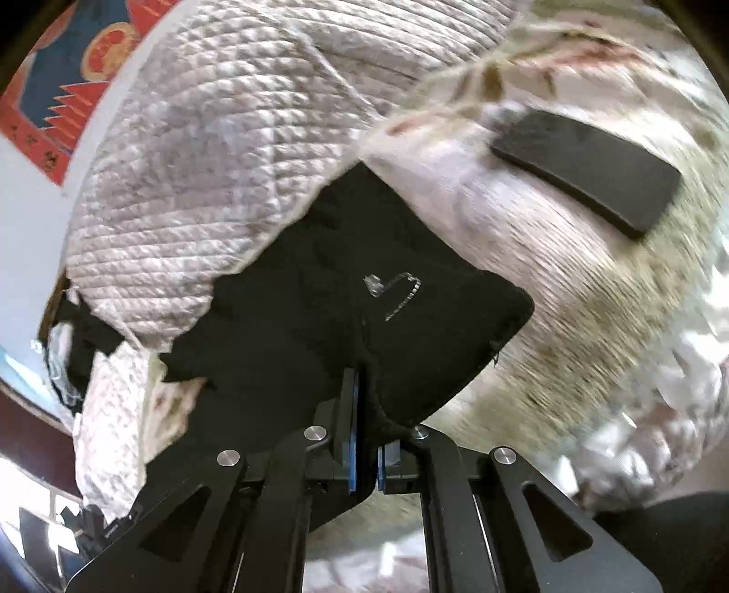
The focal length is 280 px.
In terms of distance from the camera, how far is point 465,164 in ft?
0.697

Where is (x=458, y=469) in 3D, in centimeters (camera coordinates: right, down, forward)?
(2.5, 4.3, 6.2)

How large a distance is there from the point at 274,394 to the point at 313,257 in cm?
15.2

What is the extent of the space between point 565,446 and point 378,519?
0.110 m

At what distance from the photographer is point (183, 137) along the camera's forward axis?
358 millimetres

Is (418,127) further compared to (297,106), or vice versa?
(297,106)

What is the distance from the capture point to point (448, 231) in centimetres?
20.3

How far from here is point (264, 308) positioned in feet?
1.072

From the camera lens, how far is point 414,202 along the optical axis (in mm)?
248

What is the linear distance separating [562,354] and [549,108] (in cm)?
25.2

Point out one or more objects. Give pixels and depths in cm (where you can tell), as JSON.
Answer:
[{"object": "pants", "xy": [346, 292]}, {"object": "quilted cover", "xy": [219, 137], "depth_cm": 37.6}]

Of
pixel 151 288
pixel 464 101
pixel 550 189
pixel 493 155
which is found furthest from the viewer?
pixel 151 288

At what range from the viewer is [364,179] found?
0.315 m

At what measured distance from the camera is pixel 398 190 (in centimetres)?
27.5

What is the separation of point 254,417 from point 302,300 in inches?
5.14

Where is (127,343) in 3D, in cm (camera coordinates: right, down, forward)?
(-65.1, 10.6, 56.8)

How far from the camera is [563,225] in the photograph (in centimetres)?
12.9

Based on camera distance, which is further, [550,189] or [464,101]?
[464,101]
